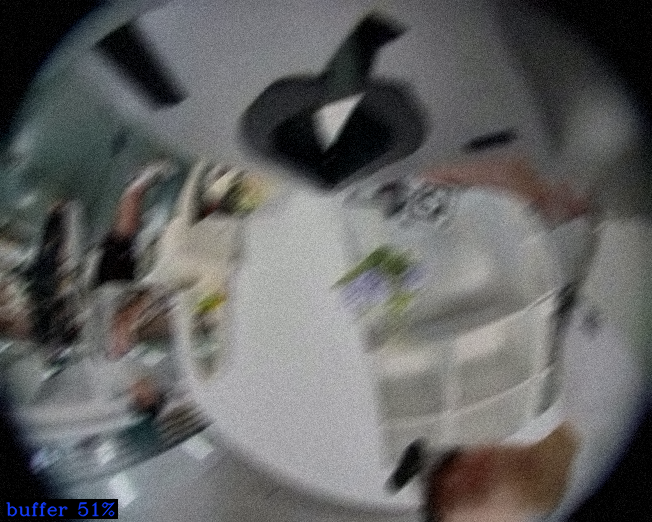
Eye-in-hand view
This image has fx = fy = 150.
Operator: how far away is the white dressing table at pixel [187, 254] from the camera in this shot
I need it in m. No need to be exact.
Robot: 0.64m
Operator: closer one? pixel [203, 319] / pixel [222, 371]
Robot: pixel [222, 371]
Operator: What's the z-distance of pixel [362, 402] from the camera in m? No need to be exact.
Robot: 0.66m
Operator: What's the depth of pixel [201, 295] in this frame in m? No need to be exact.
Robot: 0.88m
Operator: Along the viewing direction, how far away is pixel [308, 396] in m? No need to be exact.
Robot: 0.75m
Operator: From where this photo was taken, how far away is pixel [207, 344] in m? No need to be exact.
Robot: 1.11m
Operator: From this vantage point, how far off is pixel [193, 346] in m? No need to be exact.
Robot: 1.07m
